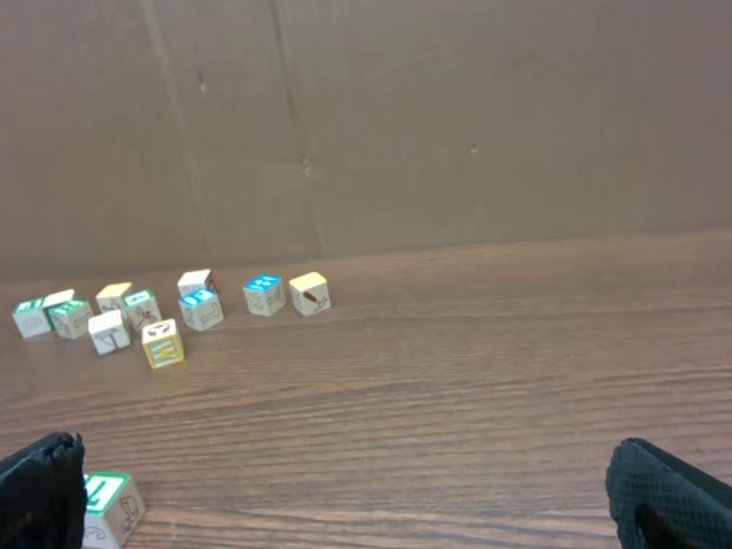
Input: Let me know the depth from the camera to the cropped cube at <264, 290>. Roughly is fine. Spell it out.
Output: twenty-one inches
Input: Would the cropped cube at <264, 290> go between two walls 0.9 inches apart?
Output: no
